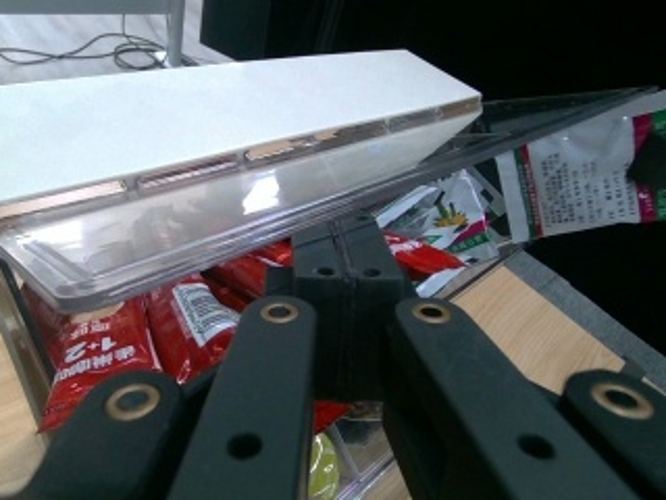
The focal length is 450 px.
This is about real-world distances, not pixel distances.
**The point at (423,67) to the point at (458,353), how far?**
264mm.

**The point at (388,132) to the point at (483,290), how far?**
383mm.

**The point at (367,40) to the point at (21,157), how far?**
1494mm.

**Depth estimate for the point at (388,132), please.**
224mm.

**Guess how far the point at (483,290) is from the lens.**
559mm.

